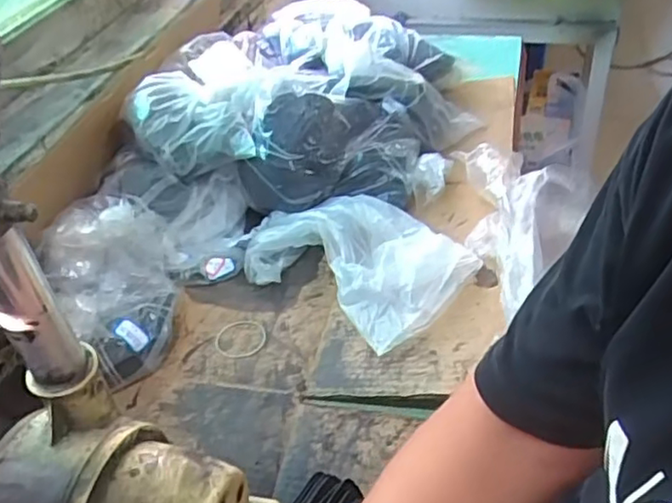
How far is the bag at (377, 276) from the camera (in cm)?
76.7
